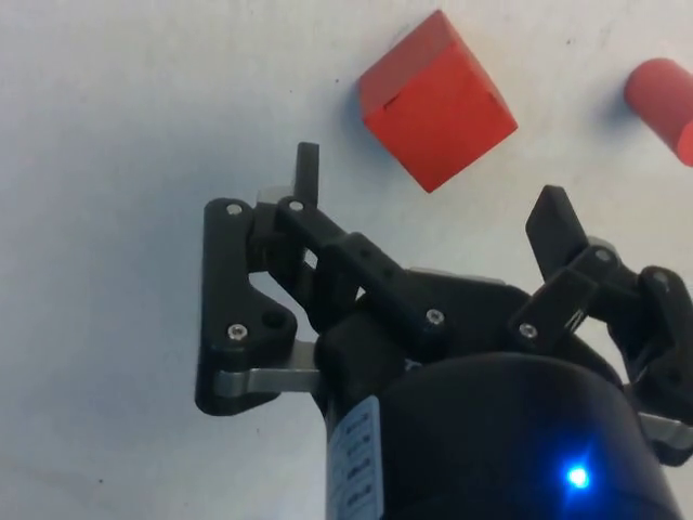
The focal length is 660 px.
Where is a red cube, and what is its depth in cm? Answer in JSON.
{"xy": [434, 107], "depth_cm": 28.0}
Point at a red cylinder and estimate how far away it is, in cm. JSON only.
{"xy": [657, 92], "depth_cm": 30.5}
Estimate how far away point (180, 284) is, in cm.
39.3
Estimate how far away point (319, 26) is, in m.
0.31
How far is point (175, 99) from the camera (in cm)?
32.5
